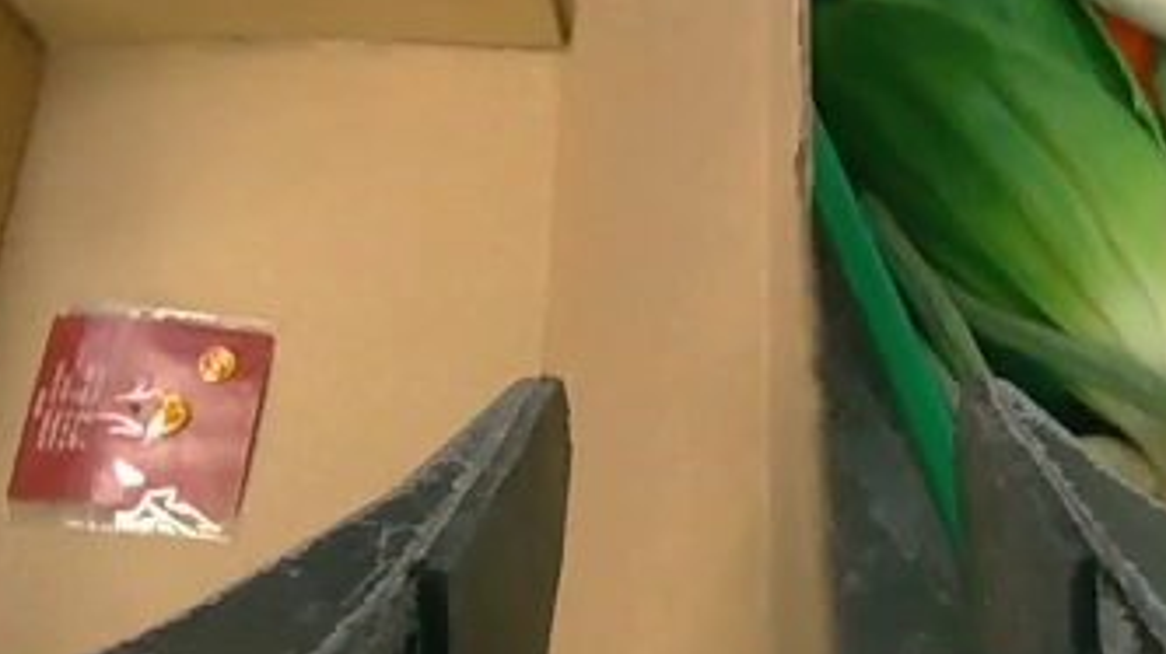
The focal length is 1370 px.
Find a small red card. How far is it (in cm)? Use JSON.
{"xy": [141, 417], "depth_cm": 40.3}
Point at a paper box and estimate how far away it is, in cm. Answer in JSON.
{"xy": [477, 155], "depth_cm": 44.0}
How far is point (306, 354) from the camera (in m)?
0.416
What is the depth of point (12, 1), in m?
0.420
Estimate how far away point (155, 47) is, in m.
0.446
